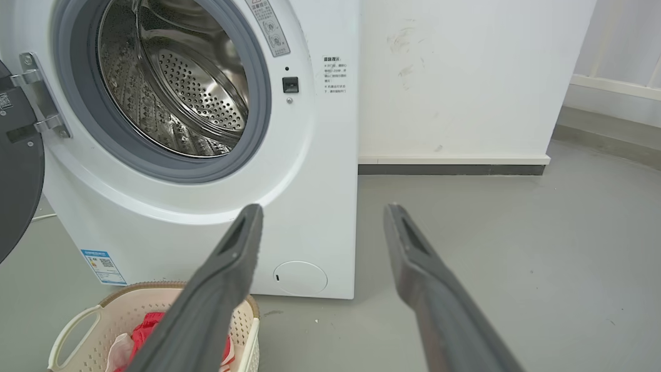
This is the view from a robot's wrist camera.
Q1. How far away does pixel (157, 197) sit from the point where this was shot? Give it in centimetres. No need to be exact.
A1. ~57 centimetres

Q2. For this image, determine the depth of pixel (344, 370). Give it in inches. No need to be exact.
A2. ~23 inches

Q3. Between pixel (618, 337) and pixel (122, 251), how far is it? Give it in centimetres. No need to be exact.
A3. ~104 centimetres

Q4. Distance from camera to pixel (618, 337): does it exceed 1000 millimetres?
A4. no

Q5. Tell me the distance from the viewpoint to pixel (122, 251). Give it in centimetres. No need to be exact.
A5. ~64 centimetres

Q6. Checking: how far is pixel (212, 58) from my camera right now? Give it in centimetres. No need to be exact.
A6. ~80 centimetres

